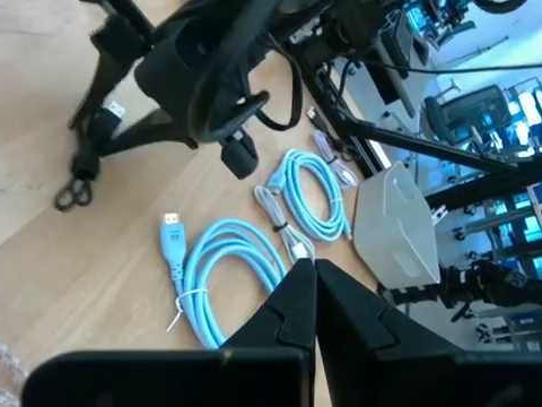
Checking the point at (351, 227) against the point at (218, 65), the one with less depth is the point at (218, 65).
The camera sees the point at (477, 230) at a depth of 438.5 cm.
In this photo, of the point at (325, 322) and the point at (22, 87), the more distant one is the point at (22, 87).
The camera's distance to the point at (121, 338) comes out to 25.3 cm.
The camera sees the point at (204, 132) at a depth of 21.0 cm.
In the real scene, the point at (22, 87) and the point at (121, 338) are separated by 18.9 cm, point to point.
